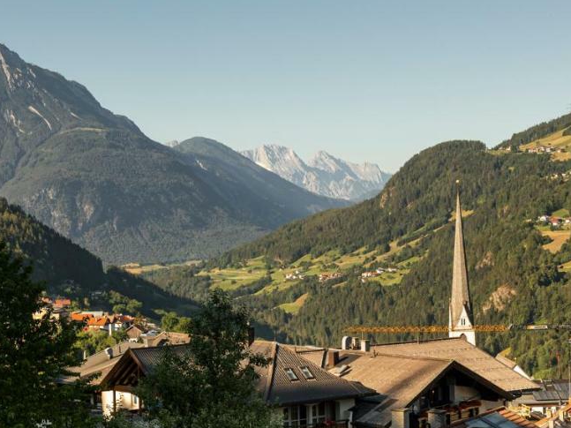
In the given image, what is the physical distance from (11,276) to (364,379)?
30258mm

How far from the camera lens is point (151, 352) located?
4283 centimetres

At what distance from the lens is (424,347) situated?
66.4 meters

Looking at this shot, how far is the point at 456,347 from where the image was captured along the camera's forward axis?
65734 mm

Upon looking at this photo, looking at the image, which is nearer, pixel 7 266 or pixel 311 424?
pixel 7 266

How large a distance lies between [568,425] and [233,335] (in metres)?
42.9

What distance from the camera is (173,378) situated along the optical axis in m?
24.7

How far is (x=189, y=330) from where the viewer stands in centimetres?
2533

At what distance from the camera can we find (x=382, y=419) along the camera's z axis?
4510 cm

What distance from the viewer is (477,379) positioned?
49.4 meters

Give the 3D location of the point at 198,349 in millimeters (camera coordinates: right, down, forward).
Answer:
(-2991, 4622, 25153)

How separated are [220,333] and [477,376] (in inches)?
1128

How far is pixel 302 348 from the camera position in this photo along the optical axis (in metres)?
58.2

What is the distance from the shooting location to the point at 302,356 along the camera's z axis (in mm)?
50759

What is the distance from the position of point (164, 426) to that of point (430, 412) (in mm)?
23589

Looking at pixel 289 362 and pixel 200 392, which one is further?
pixel 289 362

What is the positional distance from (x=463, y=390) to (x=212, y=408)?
29551 mm

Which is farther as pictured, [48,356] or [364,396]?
[364,396]

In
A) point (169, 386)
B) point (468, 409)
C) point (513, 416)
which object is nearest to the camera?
point (169, 386)

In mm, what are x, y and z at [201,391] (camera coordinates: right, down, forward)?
(-2843, 6003, 24907)

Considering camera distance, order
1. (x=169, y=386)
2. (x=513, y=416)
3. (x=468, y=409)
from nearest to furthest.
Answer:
1. (x=169, y=386)
2. (x=513, y=416)
3. (x=468, y=409)

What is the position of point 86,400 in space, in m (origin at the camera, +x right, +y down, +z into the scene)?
(-7.77, 7.32, 28.47)

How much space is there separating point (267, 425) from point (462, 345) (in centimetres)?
4519
